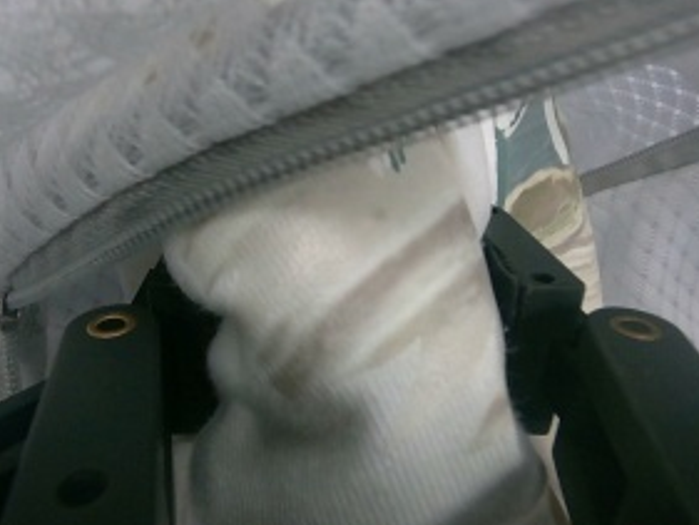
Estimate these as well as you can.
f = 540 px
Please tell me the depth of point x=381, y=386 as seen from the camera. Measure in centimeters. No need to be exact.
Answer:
approximately 6 centimeters
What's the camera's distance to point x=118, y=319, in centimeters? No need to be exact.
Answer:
approximately 8 centimeters
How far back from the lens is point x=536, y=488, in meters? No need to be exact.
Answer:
approximately 0.07 meters
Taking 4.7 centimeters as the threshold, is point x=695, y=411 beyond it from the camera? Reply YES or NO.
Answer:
YES
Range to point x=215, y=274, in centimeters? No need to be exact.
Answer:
approximately 7 centimeters
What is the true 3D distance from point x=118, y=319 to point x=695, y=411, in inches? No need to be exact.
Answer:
approximately 3 inches
